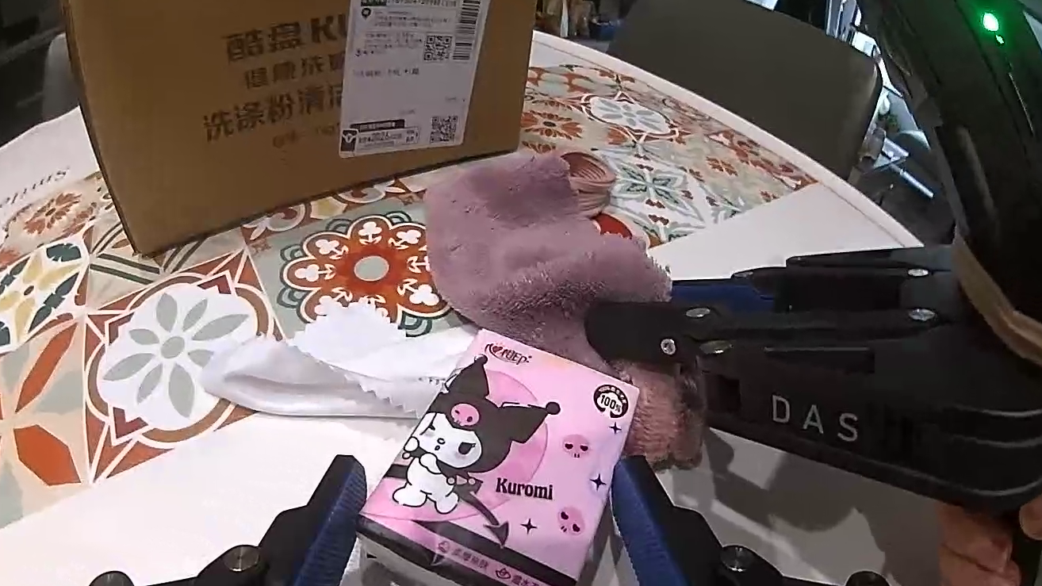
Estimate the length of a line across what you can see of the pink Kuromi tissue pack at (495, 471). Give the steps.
Actual size: about 5.0 cm
Edge pixels: (411, 435), (602, 517)
Size in the image = sqrt((602 - 411)^2 + (517 - 435)^2) = 208 px
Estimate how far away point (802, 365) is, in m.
0.080
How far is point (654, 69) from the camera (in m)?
0.518
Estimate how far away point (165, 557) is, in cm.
10.9
